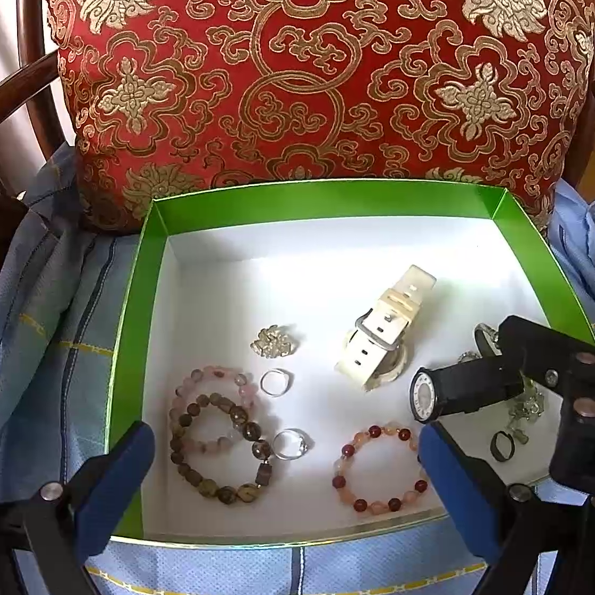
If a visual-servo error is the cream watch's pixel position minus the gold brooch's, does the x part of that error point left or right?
right
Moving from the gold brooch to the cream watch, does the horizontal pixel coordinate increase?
yes
